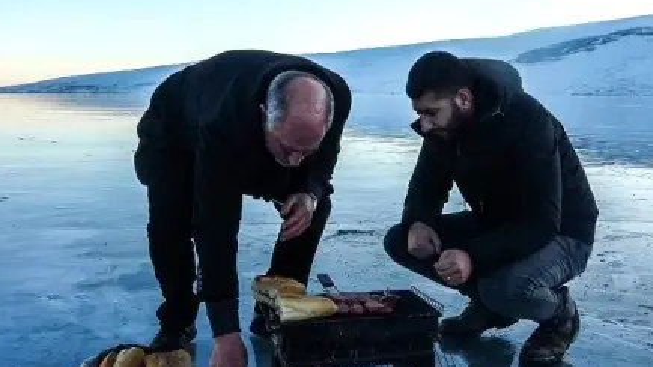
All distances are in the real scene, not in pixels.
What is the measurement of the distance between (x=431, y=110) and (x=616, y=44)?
267 feet

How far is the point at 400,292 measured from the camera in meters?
3.39

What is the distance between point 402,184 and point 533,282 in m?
6.13

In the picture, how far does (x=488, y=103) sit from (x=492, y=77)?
0.13 metres

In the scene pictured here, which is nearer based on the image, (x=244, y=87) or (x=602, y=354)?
(x=244, y=87)

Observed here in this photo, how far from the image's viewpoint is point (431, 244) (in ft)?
12.2

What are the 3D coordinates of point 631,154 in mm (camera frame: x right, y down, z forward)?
(5568, -537, 13298)

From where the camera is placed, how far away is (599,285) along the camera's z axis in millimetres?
4823

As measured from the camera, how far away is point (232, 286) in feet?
9.61

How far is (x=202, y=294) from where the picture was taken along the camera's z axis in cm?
294

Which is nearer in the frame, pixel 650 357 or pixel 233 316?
pixel 233 316

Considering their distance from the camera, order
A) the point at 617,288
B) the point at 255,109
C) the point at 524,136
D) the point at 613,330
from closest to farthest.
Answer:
the point at 255,109 → the point at 524,136 → the point at 613,330 → the point at 617,288

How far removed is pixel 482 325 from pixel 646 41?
80.5 metres

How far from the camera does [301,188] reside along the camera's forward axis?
353 centimetres

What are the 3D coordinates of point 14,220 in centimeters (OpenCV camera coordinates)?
(-295, 35, 704)

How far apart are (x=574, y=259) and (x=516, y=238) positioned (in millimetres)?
452

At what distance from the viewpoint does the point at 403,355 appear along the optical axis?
9.91ft

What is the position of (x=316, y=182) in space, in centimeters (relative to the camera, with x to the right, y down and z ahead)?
(-5, 0, 358)

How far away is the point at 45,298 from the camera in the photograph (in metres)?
4.49

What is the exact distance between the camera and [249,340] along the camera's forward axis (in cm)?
389

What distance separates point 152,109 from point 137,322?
1211mm

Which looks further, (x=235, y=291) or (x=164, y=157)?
(x=164, y=157)

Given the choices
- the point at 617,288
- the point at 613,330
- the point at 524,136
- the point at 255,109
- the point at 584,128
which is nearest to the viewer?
the point at 255,109
